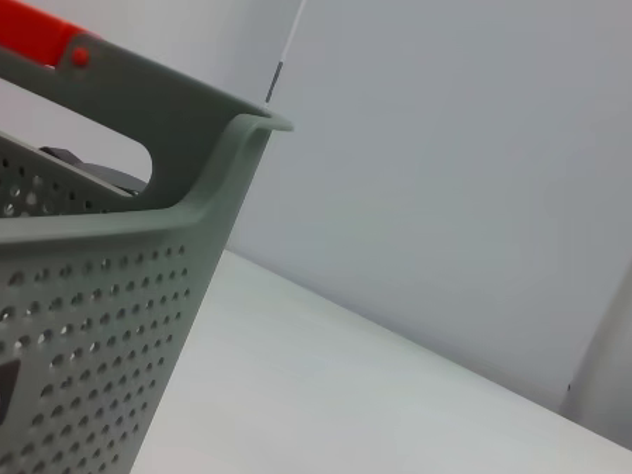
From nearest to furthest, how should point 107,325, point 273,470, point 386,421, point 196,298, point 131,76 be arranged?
1. point 107,325
2. point 196,298
3. point 131,76
4. point 273,470
5. point 386,421

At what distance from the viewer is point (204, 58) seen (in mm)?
760

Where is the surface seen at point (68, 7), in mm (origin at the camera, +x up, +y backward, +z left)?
(154, -583, 166)

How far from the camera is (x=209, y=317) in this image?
689 mm

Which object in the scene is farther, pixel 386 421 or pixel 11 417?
pixel 386 421

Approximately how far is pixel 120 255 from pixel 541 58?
646mm

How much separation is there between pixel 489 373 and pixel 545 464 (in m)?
0.203

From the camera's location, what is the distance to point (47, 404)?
25.9 centimetres

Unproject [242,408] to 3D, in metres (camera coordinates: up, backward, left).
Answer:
(-0.110, -0.548, 0.047)

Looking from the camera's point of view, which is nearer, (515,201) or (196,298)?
(196,298)

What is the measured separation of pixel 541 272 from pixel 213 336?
13.97 inches

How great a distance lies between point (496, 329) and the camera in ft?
2.802

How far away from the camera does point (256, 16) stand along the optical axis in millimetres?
814

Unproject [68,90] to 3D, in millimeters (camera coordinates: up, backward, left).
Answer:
(69, -407, 116)

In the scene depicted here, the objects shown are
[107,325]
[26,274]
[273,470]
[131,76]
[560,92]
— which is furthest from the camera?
[560,92]

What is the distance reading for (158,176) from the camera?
38.8 centimetres

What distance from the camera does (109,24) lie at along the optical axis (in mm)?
628

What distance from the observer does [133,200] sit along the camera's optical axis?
0.394 metres

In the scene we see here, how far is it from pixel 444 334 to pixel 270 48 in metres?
0.337

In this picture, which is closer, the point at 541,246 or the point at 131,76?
the point at 131,76

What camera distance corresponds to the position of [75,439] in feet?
0.945

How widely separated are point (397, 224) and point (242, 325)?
0.776ft

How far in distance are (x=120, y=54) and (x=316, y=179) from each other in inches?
19.58
